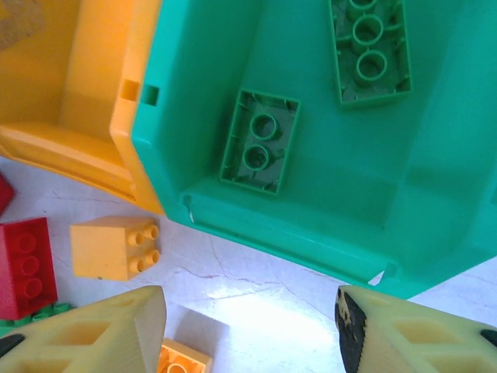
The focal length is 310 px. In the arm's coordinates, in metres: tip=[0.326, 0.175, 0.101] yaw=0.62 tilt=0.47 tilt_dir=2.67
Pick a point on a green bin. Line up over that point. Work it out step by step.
Green bin: at (326, 155)
Where the gripper would land: (275, 256)
Gap right in the picture ≈ 0.025 m
Gap up in the picture ≈ 0.049 m
Picture right, in the arm's axes = (cos(yaw), sin(yaw)) = (cos(0.62), sin(0.62)) = (0.814, 0.581)
Picture up, in the arm's axes = (-sin(yaw), cos(yaw)) = (-0.581, 0.814)
Move = gap right * picture right + gap up * picture up = 0.025 * (0.814, 0.581) + 0.049 * (-0.581, 0.814) = (-0.008, 0.054) m
New position = tip + move = (0.326, 0.175) + (-0.008, 0.054) = (0.318, 0.229) m
Distance to move = sqrt((-0.008)^2 + 0.054^2) = 0.055 m
Lined up already (within 0.02 m)? 0.055 >= 0.02, so no
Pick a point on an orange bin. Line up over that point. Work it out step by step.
Orange bin: at (70, 78)
Where the gripper would land: (275, 256)
Gap right in the picture ≈ -0.141 m
Gap up in the picture ≈ 0.105 m
Picture right, in the arm's axes = (cos(yaw), sin(yaw)) = (cos(0.62), sin(0.62)) = (0.814, 0.581)
Picture up, in the arm's axes = (-sin(yaw), cos(yaw)) = (-0.581, 0.814)
Move = gap right * picture right + gap up * picture up = -0.141 * (0.814, 0.581) + 0.105 * (-0.581, 0.814) = (-0.176, 0.004) m
New position = tip + move = (0.326, 0.175) + (-0.176, 0.004) = (0.150, 0.179) m
Distance to move = sqrt((-0.176)^2 + 0.004^2) = 0.176 m
Lined up already (within 0.02 m)? 0.176 >= 0.02, so no
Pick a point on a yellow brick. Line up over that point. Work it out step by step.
Yellow brick: at (112, 247)
Where the gripper would land: (275, 256)
Gap right in the picture ≈ -0.094 m
Gap up in the picture ≈ -0.002 m
Picture right, in the arm's axes = (cos(yaw), sin(yaw)) = (cos(0.62), sin(0.62)) = (0.814, 0.581)
Picture up, in the arm's axes = (-sin(yaw), cos(yaw)) = (-0.581, 0.814)
Move = gap right * picture right + gap up * picture up = -0.094 * (0.814, 0.581) + (-0.002) * (-0.581, 0.814) = (-0.075, -0.056) m
New position = tip + move = (0.326, 0.175) + (-0.075, -0.056) = (0.251, 0.119) m
Distance to move = sqrt((-0.075)^2 + (-0.056)^2) = 0.094 m
Lined up already (within 0.02 m)? 0.094 >= 0.02, so no
